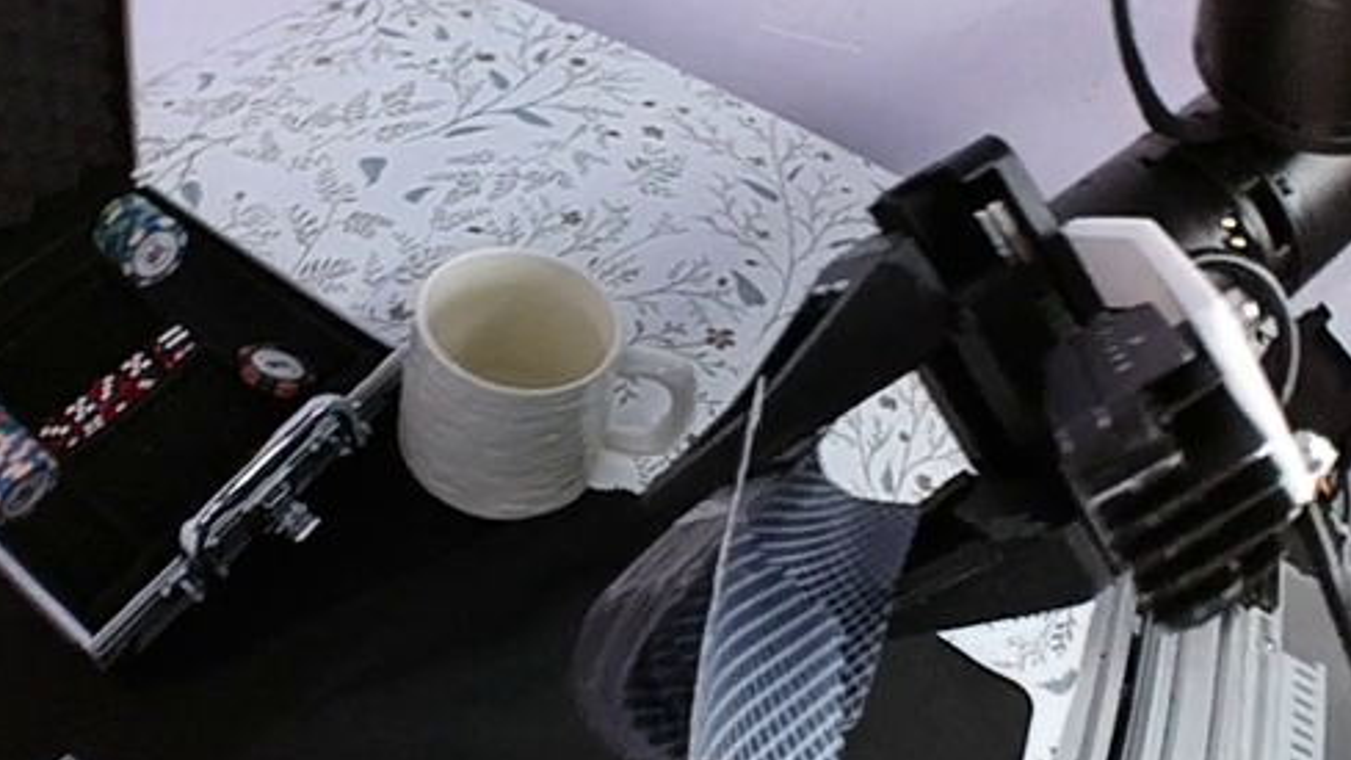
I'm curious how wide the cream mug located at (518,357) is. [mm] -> 104 mm
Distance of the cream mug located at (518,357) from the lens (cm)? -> 43.4 cm
